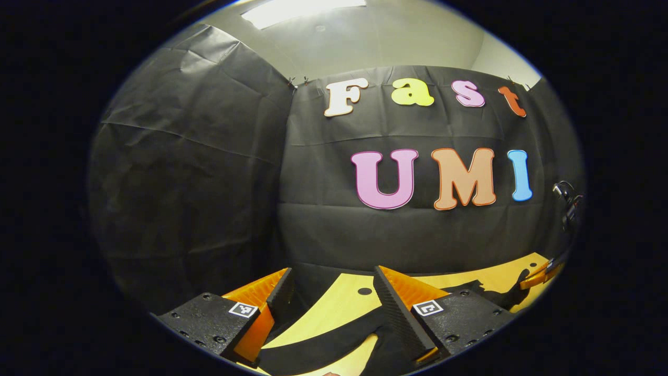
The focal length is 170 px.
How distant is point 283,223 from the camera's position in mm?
940

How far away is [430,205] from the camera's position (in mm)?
647

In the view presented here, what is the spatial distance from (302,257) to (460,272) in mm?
855

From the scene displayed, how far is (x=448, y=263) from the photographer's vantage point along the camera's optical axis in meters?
0.558

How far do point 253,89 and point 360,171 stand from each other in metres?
0.732

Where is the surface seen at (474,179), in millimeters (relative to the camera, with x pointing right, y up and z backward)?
(639, 44, -560)

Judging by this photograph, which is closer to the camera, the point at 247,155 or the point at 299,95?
the point at 247,155

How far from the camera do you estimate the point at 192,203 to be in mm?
390

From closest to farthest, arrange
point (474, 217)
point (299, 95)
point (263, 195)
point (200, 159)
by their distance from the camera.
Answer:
1. point (200, 159)
2. point (474, 217)
3. point (263, 195)
4. point (299, 95)

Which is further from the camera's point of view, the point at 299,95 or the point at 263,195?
the point at 299,95

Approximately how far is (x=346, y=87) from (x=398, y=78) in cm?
34.3

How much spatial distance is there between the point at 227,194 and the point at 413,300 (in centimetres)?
66.0

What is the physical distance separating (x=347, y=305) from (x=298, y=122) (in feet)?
3.711

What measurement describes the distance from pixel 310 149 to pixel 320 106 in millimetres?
344

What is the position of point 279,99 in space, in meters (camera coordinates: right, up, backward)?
(-0.342, 0.632, -0.870)

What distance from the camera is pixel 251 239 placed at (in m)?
0.657

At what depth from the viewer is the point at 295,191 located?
934mm

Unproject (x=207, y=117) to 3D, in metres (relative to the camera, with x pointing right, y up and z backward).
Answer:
(-0.452, 0.288, -0.412)

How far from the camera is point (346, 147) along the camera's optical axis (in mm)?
846

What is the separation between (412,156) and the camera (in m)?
0.697

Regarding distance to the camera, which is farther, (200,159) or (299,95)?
(299,95)

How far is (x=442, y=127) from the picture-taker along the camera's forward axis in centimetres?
64.2

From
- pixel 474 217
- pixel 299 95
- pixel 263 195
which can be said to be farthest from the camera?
pixel 299 95
